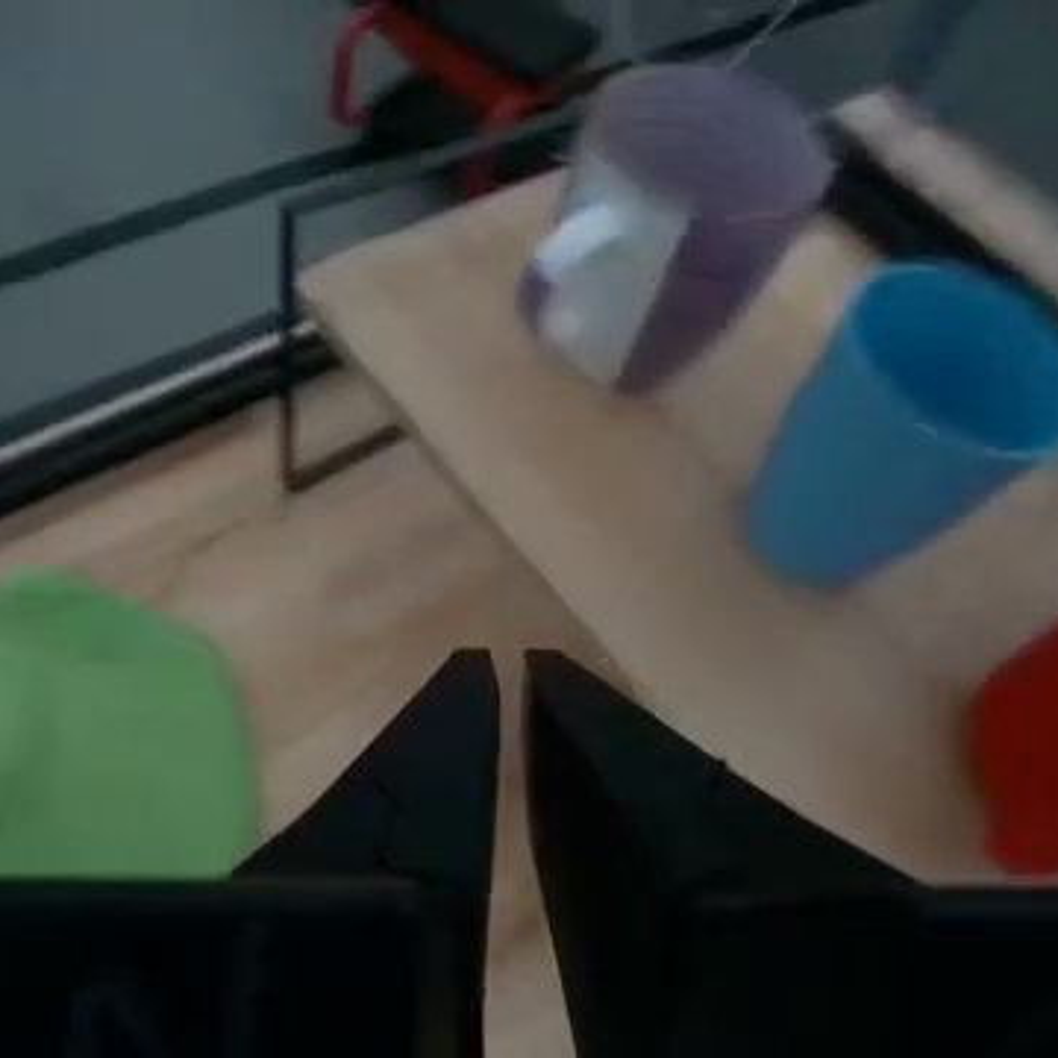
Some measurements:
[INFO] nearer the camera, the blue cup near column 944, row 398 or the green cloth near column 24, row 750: the blue cup
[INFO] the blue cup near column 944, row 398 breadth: 7.2 cm
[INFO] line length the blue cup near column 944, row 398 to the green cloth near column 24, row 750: 38.7 cm
